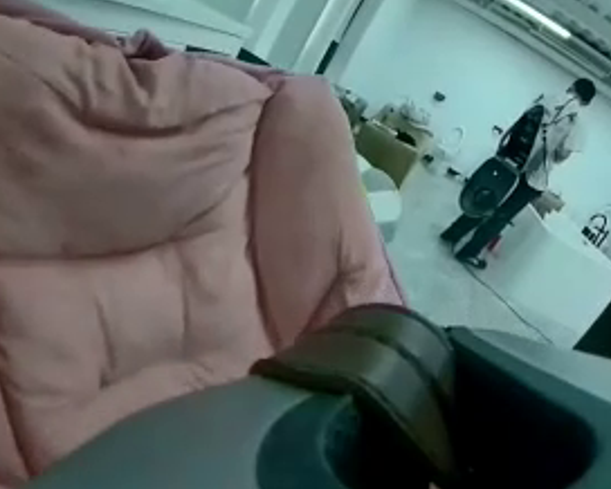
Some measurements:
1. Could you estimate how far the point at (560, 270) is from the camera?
1.869 m
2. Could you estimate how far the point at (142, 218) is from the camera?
0.390 m
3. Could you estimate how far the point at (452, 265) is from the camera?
2.199 m
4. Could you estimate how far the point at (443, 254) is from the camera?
2.305 m
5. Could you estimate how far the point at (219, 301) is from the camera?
0.479 m
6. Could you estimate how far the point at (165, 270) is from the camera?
0.440 m
